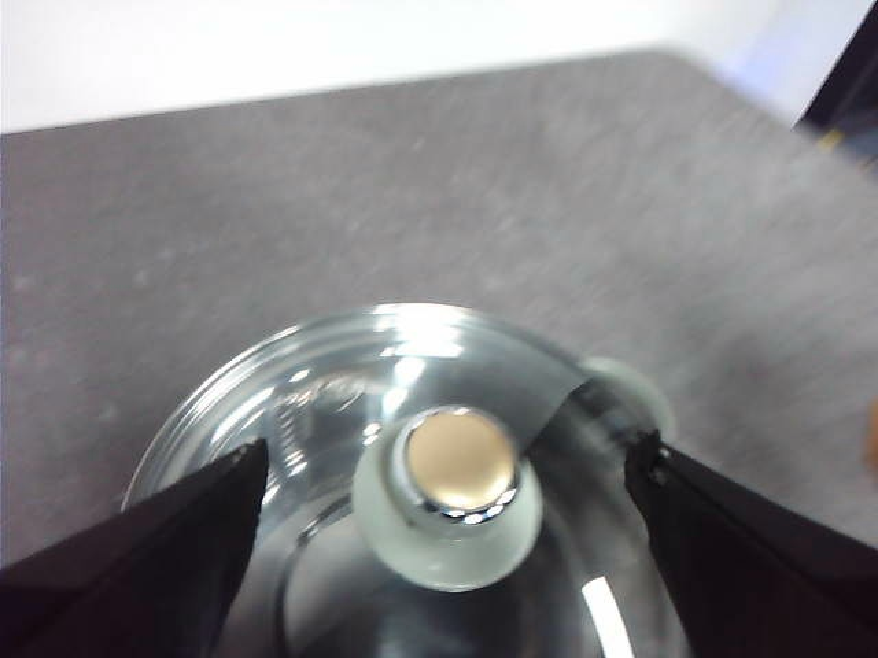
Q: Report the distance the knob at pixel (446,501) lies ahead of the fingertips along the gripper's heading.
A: 60 mm.
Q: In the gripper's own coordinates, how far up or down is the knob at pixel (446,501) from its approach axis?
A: Down by 55 mm.
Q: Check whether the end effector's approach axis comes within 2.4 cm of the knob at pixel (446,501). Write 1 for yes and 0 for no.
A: 0
